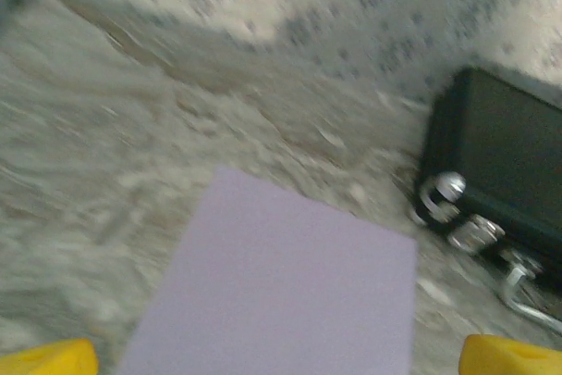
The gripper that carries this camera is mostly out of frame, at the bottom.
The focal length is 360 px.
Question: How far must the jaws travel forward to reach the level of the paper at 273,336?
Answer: About 13.1 centimetres, forward only.

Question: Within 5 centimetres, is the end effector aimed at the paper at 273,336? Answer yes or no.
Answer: no

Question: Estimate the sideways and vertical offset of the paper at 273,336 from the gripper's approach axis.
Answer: It's 0.1 centimetres left and 11.6 centimetres down in the gripper's frame.

